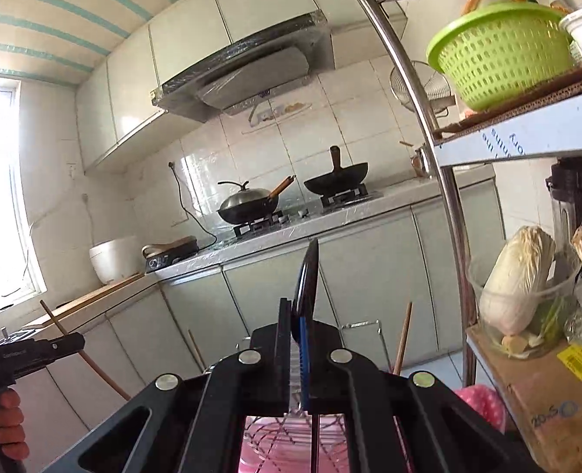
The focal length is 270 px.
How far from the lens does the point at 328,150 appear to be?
1.456 metres

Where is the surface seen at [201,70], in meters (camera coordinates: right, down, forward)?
(-0.407, -0.746, 0.990)

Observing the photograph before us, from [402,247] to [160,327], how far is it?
111.3 cm

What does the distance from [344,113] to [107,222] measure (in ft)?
5.539

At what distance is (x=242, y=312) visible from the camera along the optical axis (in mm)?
1121

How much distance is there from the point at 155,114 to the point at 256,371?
4.925 feet

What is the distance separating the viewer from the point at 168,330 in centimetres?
115.1

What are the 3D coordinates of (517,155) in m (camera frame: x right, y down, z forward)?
(0.227, -0.081, 0.187)

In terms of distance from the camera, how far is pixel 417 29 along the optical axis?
2.766 feet

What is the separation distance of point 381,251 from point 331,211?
0.803 ft

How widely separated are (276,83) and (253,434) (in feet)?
5.172

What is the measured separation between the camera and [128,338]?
900mm

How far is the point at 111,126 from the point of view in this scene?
1.273 meters

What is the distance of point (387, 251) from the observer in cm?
94.4

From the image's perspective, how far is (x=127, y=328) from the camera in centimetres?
91.7

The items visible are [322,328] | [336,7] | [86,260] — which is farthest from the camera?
[86,260]

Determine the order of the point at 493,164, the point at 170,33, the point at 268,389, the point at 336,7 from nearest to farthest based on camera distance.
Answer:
the point at 268,389 < the point at 493,164 < the point at 336,7 < the point at 170,33

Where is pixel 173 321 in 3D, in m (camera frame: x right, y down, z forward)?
(-0.589, 0.428, 1.206)

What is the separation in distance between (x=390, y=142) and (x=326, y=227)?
0.767 m

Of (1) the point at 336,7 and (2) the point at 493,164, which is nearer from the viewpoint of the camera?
(2) the point at 493,164

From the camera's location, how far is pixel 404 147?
135.3 centimetres

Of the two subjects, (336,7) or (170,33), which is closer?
(336,7)

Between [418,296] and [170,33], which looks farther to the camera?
[170,33]
